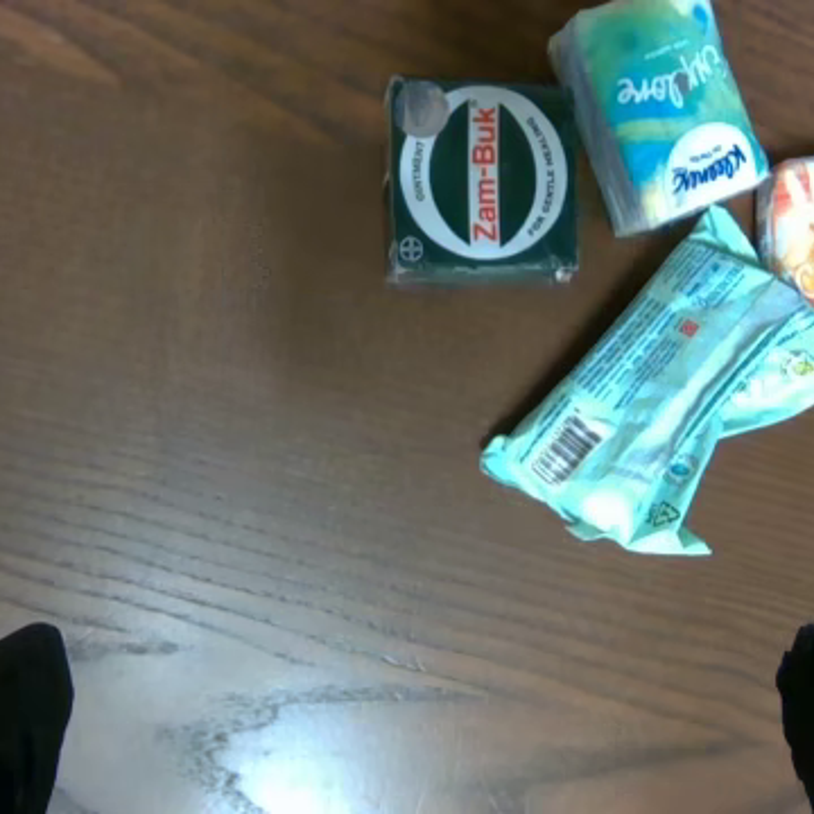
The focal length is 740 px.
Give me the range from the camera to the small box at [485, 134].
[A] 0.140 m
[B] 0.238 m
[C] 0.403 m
B
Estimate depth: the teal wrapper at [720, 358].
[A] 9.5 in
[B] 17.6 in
A
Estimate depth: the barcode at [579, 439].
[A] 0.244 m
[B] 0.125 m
A
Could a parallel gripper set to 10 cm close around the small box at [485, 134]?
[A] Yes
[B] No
A
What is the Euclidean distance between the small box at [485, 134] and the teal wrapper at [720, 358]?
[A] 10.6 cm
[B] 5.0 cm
A
